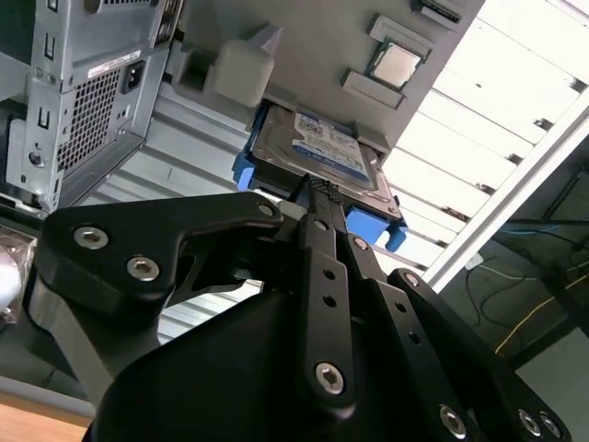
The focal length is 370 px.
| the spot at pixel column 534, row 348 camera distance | 168.7 centimeters. |
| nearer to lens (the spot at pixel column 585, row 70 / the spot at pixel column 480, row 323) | The spot at pixel column 585, row 70. |
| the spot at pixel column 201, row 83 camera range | 31.0 centimeters. |
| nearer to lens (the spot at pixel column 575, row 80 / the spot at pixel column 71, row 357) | The spot at pixel column 71, row 357. |
